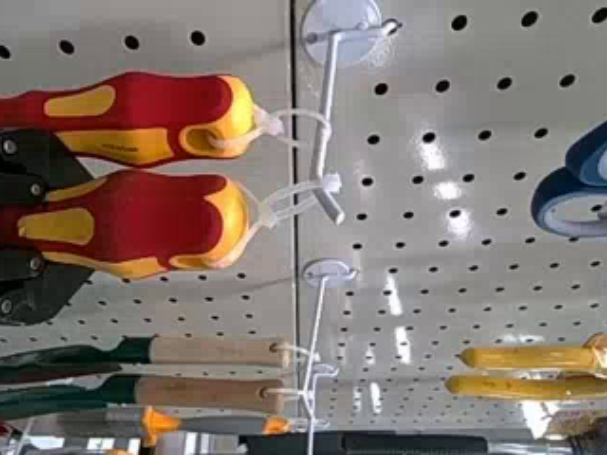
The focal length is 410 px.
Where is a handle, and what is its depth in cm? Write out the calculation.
Pixel: (181, 393)
Edges: (135, 394), (279, 397)
Apparent span = √((279 - 135)² + (397 - 394)²) = 144 px
Physical span ≈ 8.7 cm
Depth = focal length × physical span / apparent span = 410 × 8.7 / 144 = 24.8 cm
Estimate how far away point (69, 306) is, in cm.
33.3
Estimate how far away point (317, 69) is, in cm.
18.6
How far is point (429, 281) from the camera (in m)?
0.311
